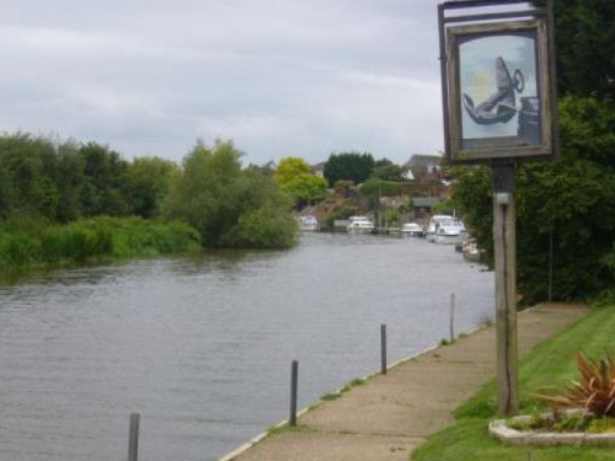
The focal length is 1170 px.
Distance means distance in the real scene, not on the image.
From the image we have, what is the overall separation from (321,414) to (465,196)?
22293mm

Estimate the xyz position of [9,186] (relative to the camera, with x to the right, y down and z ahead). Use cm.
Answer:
(-1888, -280, 7465)

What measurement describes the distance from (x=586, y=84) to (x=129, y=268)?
1294 inches

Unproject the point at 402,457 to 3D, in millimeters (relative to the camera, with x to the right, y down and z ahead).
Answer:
(1071, 2557, 13220)

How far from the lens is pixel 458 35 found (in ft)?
44.2

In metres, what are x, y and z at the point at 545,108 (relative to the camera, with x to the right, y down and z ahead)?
(2.71, -1.39, 13.31)

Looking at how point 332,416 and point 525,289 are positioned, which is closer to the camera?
point 332,416

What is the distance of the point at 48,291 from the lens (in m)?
46.6

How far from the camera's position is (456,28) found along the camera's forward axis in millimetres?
13463

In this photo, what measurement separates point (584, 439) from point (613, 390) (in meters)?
0.87

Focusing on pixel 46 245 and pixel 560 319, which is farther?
pixel 46 245

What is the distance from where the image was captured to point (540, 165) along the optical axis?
35.6m

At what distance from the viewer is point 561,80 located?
129 ft

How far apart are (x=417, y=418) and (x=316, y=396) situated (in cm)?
555

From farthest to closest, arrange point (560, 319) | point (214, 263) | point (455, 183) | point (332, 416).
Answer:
1. point (214, 263)
2. point (455, 183)
3. point (560, 319)
4. point (332, 416)

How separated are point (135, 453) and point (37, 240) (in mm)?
56797

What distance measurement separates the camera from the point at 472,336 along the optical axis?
28.3m

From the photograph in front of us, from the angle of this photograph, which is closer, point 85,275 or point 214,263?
point 85,275

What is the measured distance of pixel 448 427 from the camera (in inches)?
576

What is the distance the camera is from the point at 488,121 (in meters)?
13.4

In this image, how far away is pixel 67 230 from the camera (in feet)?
237

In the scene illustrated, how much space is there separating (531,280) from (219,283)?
59.4 ft

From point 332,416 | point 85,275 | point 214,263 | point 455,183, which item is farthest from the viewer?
point 214,263
